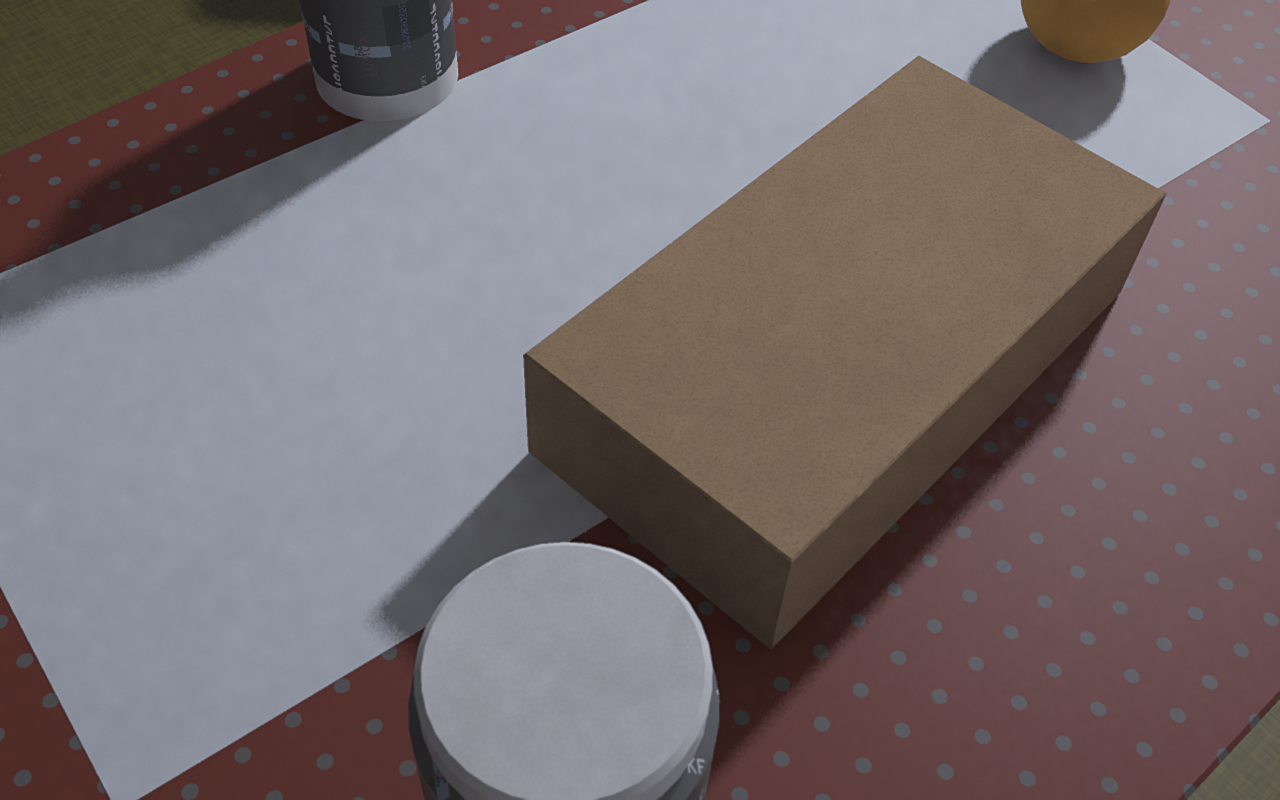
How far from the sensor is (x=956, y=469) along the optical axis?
0.531 meters

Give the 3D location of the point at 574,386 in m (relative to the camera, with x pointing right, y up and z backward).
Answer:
(-0.023, 0.005, -0.472)

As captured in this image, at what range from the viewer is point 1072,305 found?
1.742 ft

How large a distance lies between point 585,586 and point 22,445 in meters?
0.286

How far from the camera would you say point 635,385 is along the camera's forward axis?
1.553 feet

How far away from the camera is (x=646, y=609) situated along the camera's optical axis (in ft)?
1.130

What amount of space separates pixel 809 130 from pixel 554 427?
23.7 centimetres

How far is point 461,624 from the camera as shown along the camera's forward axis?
34.0 cm

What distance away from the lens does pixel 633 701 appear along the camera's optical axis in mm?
329

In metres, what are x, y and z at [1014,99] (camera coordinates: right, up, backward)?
(0.186, 0.149, -0.671)

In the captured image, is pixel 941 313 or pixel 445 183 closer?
pixel 941 313

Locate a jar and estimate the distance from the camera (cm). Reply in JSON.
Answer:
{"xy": [564, 683], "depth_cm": 33.1}

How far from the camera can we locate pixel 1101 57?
66.8cm

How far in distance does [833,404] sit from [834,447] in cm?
1.9

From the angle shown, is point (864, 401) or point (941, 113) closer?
point (864, 401)

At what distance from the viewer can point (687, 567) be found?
1.599ft

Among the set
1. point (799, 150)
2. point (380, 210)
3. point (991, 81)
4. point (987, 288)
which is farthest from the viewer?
point (991, 81)

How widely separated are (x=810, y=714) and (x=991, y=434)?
0.147m
